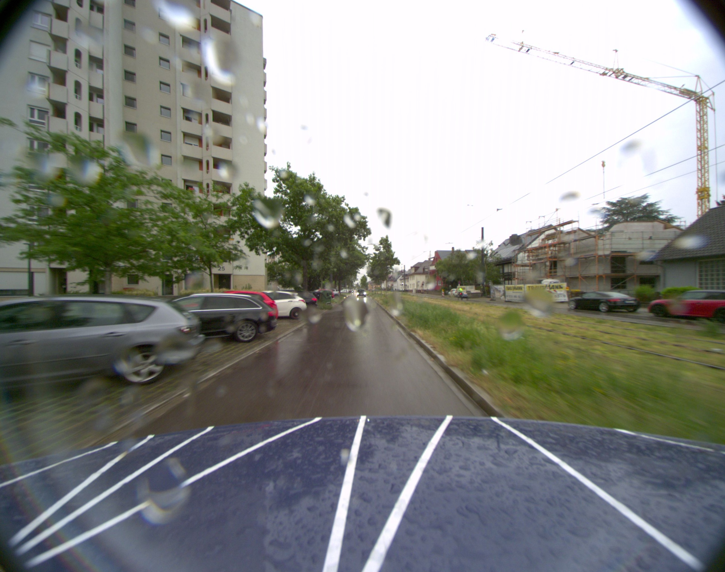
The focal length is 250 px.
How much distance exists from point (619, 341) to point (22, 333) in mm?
14182

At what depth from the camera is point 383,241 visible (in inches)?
1164

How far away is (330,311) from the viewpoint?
63.6 ft

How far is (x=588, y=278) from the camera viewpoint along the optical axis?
2815 cm

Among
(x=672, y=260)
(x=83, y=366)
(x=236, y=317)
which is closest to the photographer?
(x=83, y=366)

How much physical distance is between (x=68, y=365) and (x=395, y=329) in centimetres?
841

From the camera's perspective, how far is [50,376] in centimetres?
351

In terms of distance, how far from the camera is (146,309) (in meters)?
4.35

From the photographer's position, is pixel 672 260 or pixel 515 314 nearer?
pixel 515 314

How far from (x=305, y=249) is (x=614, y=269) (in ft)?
124

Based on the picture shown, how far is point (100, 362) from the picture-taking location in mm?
3785

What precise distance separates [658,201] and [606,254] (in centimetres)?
4325

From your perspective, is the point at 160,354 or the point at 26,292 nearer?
the point at 160,354

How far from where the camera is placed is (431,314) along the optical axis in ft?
32.0

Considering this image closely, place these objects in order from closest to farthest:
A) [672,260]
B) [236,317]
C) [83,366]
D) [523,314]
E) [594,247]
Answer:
[83,366]
[236,317]
[523,314]
[672,260]
[594,247]

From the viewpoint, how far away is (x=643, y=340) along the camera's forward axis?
7939 mm

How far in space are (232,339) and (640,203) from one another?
251ft

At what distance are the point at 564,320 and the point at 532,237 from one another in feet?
91.2

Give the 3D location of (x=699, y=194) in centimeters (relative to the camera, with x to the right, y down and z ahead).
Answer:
(5175, -1456, 3929)

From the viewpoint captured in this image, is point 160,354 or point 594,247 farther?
point 594,247

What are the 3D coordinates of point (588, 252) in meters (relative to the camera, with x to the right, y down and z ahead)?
(24.86, -4.01, 28.13)

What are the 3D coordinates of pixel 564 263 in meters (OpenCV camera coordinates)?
(24.84, -3.16, 31.57)

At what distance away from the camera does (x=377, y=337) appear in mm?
8490
